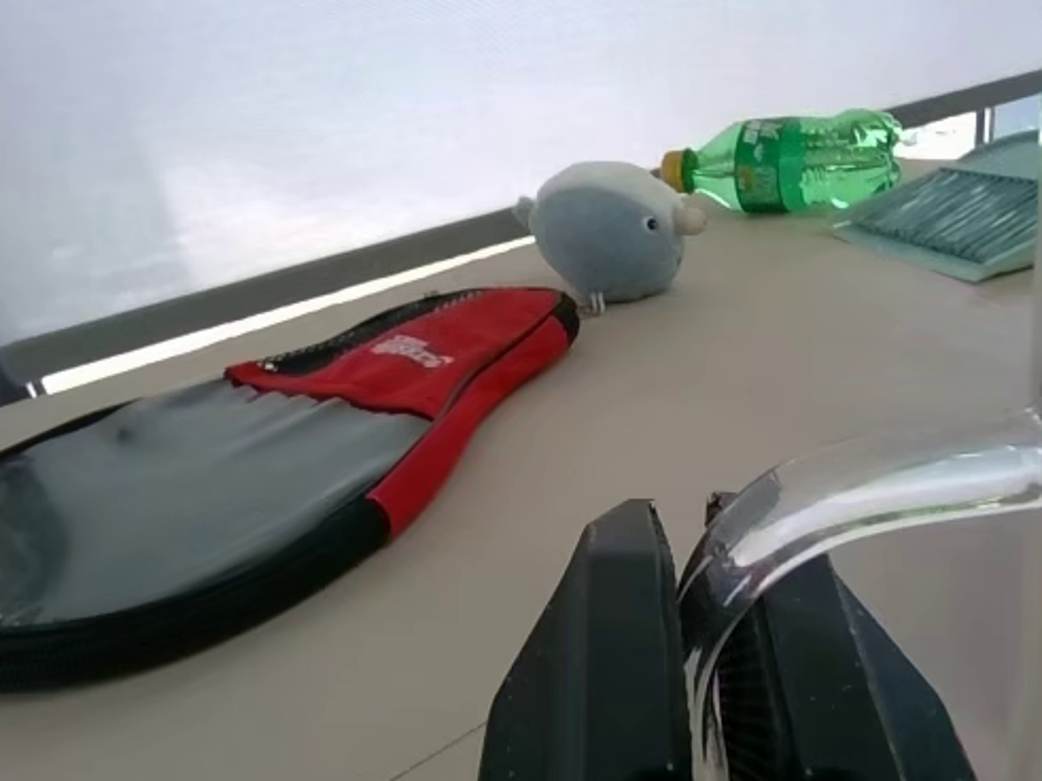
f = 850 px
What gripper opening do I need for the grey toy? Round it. About 8 cm
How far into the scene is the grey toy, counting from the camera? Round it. About 42 cm
